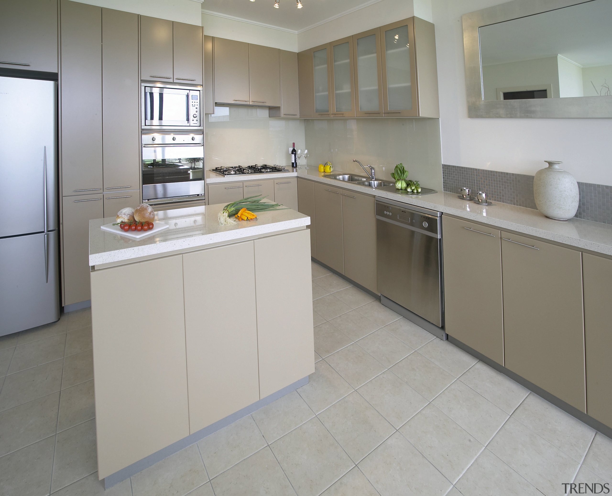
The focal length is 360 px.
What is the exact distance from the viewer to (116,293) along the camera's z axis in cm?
149

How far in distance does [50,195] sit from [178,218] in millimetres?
1570

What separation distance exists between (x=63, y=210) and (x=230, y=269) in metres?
2.11

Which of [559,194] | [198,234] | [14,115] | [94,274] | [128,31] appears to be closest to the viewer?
[94,274]

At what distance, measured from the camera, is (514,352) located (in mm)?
2121

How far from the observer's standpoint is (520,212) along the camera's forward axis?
2311 mm

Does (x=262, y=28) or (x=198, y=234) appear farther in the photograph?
(x=262, y=28)

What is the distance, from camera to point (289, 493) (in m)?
1.53

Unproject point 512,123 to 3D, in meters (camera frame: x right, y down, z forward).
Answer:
(1.42, -0.85, 2.47)

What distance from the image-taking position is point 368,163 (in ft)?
12.9

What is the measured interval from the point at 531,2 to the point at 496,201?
49.2 inches

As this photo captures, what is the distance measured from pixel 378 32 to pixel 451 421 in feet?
10.2

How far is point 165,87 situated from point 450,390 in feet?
11.2

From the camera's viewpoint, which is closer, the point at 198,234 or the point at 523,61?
the point at 198,234

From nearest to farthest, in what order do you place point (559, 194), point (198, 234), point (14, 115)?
point (198, 234) → point (559, 194) → point (14, 115)

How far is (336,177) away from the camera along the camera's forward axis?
396 centimetres

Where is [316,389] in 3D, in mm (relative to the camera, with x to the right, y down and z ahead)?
(63, 856, 2170)

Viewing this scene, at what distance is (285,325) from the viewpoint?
6.61ft

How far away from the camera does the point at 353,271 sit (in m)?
3.55

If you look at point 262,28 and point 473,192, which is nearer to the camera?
point 473,192

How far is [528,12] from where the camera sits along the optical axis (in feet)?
7.36

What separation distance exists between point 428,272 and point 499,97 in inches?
51.5

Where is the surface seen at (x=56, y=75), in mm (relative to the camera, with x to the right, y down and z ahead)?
(-1996, -1378, 2877)
